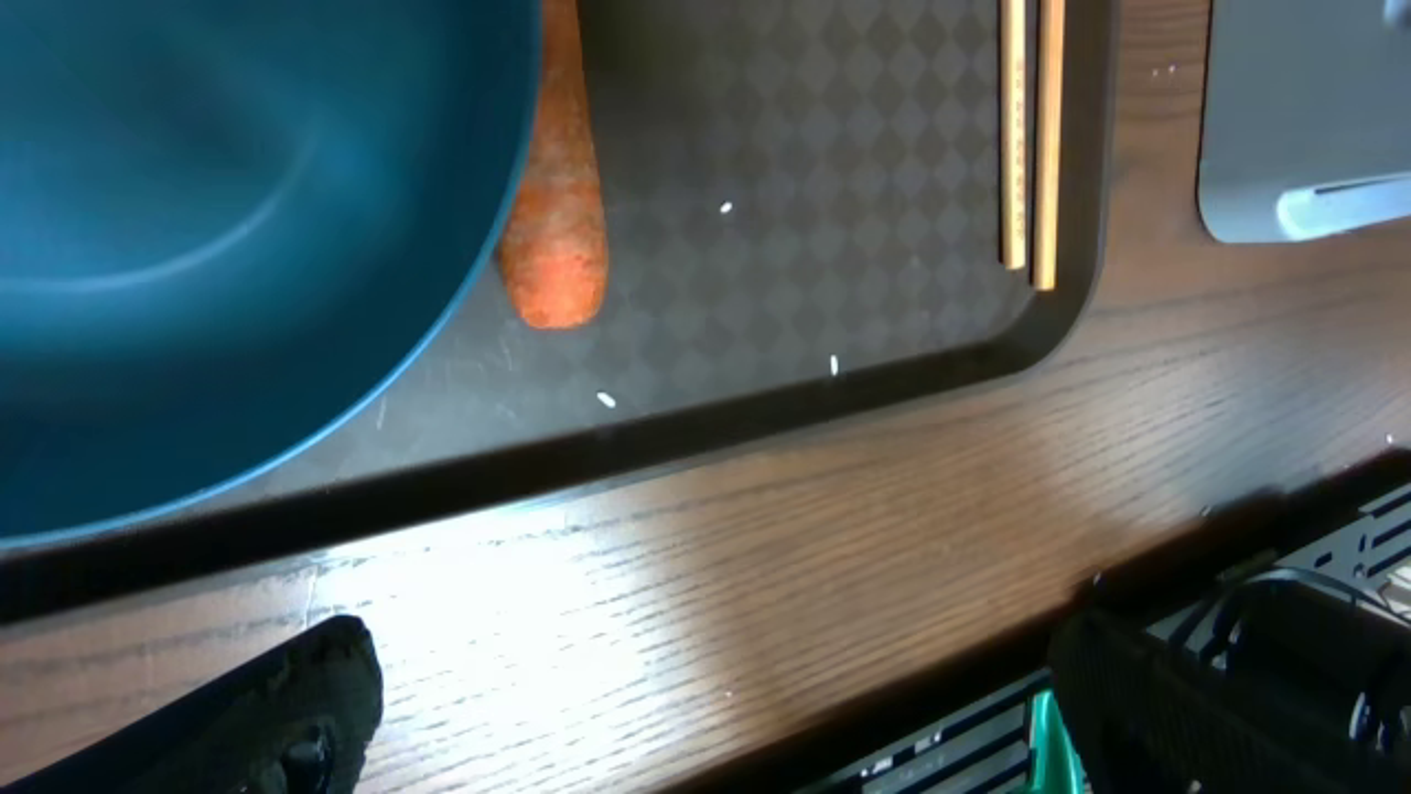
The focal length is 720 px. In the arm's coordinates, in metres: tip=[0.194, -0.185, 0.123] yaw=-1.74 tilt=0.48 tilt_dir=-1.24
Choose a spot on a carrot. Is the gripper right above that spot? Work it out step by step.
Carrot: at (556, 232)
Where the gripper would land: (522, 419)
Offset right in the image ≈ 0.006 m
Offset up in the image ≈ 0.054 m
Image right, in the arm's axes = (cos(yaw), sin(yaw)) = (cos(-1.74), sin(-1.74)) = (-0.168, -0.986)
Image up, in the arm's axes = (-sin(yaw), cos(yaw)) = (0.986, -0.168)
Move = offset right × image right + offset up × image up = 0.006 × (-0.168, -0.986) + 0.054 × (0.986, -0.168) = (0.052, -0.015) m
Goal = tip + move = (0.194, -0.185) + (0.052, -0.015) = (0.246, -0.200) m
Distance to move = √(0.052² + (-0.015)²) = 0.054 m
Lined up (within 0.02 m)? 0.054 ≥ 0.02, so no
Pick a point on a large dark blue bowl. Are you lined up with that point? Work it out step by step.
Large dark blue bowl: at (261, 146)
Where the gripper would land: (522, 419)
Offset right in the image ≈ -0.058 m
Offset up in the image ≈ 0.074 m
Image right, in the arm's axes = (cos(yaw), sin(yaw)) = (cos(-1.74), sin(-1.74)) = (-0.168, -0.986)
Image up, in the arm's axes = (-sin(yaw), cos(yaw)) = (0.986, -0.168)
Move = offset right × image right + offset up × image up = -0.058 × (-0.168, -0.986) + 0.074 × (0.986, -0.168) = (0.083, 0.045) m
Goal = tip + move = (0.194, -0.185) + (0.083, 0.045) = (0.277, -0.140) m
Distance to move = √(0.083² + 0.045²) = 0.094 m
Lined up (within 0.02 m)? 0.094 ≥ 0.02, so no
